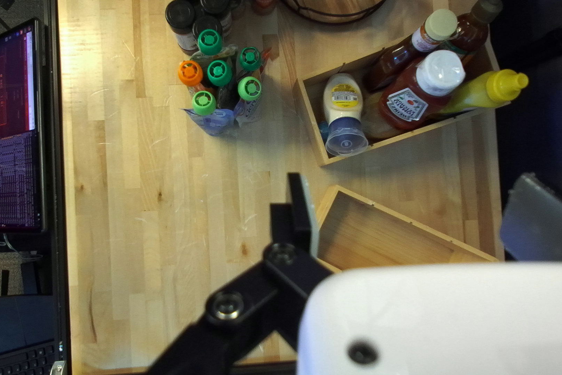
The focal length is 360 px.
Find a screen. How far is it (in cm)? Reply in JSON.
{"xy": [11, 131], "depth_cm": 64.6}
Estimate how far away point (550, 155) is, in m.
0.735
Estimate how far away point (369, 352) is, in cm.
6.5
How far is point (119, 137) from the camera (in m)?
0.631
